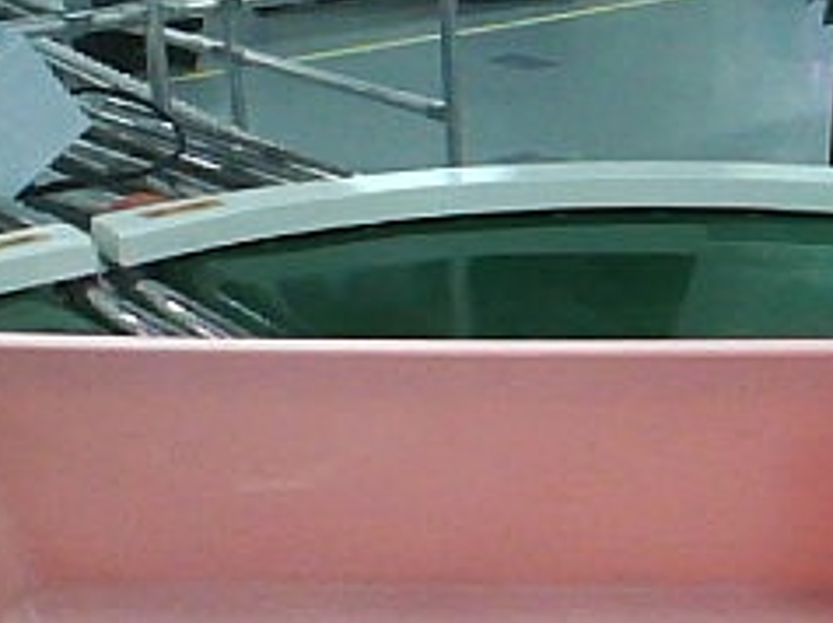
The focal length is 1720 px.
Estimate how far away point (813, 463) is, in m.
0.473
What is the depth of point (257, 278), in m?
1.637
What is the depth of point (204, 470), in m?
0.463
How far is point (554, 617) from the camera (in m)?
0.506
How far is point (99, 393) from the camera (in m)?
0.438
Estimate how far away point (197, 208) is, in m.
1.671
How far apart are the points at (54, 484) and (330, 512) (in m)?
0.074
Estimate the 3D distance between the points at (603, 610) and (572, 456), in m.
0.059
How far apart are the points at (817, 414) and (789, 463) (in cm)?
2.1
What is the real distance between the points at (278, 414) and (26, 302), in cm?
122.8
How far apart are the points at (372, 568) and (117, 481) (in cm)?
7.7
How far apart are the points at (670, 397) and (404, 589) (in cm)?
10.8
